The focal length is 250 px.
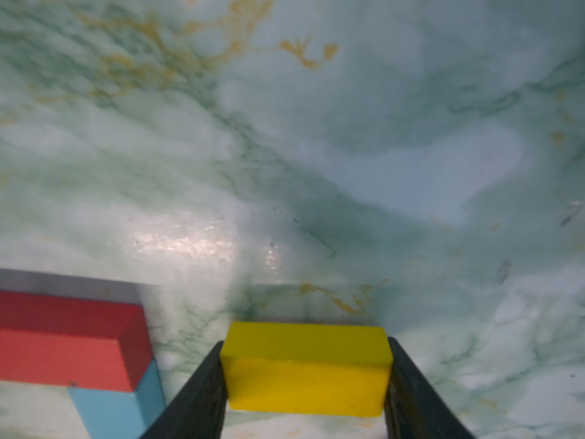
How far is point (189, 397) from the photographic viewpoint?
66 mm

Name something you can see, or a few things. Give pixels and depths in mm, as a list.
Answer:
- red block (44, 338): 87 mm
- yellow block (306, 365): 81 mm

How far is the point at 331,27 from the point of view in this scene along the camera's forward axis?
0.06 meters

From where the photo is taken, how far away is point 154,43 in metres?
0.06

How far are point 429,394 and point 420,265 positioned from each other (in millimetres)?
37

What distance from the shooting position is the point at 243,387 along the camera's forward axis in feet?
0.28

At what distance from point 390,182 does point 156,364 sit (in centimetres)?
12.3

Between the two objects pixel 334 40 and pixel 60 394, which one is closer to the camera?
pixel 334 40

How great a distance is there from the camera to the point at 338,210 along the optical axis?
0.262 ft

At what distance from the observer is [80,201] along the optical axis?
0.263 ft

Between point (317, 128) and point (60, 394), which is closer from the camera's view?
point (317, 128)

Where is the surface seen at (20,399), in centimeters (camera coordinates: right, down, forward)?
(-13.9, 8.5, 12.9)

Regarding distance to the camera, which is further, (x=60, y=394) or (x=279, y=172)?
(x=60, y=394)

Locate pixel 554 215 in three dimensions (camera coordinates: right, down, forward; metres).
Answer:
(0.086, -0.001, 0.080)

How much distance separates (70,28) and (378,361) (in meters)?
0.12

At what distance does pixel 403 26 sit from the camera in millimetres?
59

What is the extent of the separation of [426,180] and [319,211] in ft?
0.11

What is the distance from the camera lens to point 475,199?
77 mm
